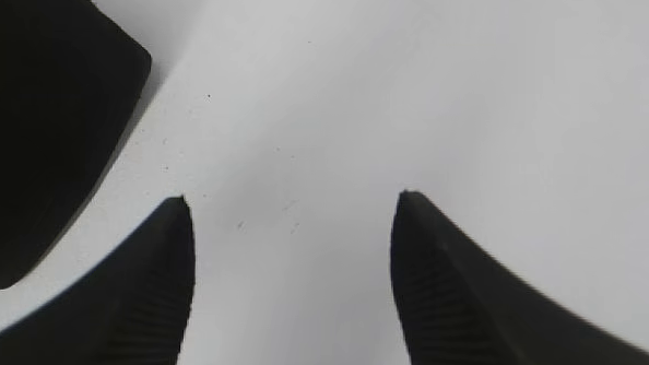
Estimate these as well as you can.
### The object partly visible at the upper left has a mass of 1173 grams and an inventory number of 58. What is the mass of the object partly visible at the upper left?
1173 grams

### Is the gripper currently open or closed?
The gripper is open.

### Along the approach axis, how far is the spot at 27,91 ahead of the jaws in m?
0.093

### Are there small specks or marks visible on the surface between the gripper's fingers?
Yes, a few small specks and marks are visible on the surface.

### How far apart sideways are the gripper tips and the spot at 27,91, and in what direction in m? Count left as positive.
0.099

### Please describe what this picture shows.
The picture shows two dark, blurred gripper fingers held apart above a plain, pale surface with a few small marks, and part of a black object with a blunt corner at the upper left.

